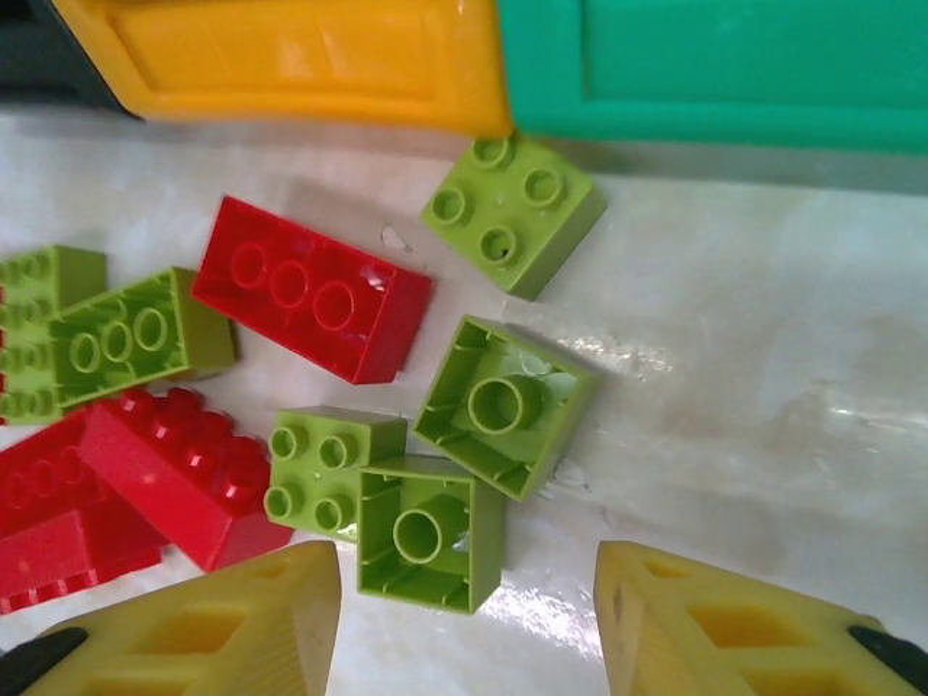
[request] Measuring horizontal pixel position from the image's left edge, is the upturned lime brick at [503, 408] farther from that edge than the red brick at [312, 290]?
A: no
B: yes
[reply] B
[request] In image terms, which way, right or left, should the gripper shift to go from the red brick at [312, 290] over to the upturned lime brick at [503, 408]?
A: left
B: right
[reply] B
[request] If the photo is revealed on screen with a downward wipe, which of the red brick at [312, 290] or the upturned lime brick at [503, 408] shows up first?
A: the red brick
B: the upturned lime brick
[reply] A
